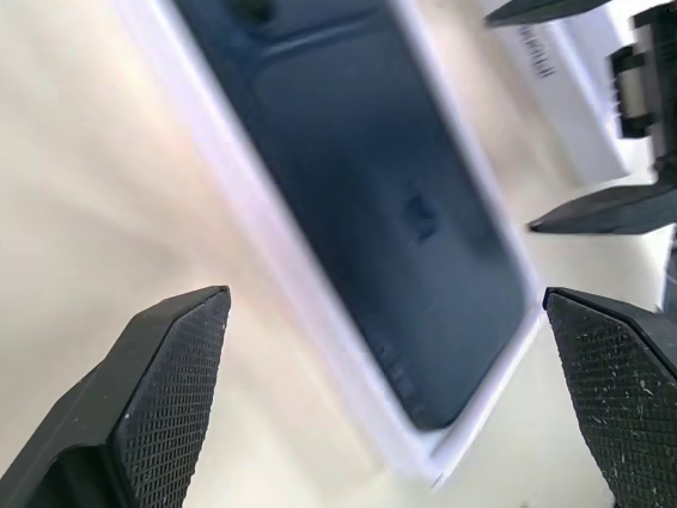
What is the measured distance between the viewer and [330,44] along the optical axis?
0.137m

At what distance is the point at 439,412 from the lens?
0.431ft

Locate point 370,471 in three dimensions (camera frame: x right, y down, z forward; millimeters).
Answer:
(9, 64, 137)

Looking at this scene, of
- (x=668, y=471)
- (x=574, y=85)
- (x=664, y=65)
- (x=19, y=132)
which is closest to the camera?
(x=668, y=471)

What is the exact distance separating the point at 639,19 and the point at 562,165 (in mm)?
115

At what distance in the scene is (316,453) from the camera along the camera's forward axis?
0.127 m

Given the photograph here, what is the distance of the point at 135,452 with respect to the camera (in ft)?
0.199

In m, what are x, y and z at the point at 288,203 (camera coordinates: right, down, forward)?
(-0.012, -0.012, 0.112)

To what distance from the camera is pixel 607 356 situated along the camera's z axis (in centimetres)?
7.9

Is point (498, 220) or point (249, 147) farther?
point (498, 220)

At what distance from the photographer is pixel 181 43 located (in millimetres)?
103

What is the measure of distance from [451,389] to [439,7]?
18.5 cm

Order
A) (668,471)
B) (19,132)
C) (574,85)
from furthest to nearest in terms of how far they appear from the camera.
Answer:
(574,85) → (19,132) → (668,471)

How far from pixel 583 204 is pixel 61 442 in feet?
0.517

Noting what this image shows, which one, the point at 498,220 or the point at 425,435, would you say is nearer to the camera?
the point at 425,435

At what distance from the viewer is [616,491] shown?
3.01 inches

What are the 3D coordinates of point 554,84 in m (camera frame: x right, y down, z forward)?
(0.124, -0.098, 0.269)

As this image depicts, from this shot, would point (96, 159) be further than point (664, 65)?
No

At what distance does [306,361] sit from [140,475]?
0.071 metres

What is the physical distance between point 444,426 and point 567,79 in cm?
22.4

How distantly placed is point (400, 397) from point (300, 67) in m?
0.091

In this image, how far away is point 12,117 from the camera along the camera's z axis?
0.342ft

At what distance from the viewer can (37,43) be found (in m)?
0.110
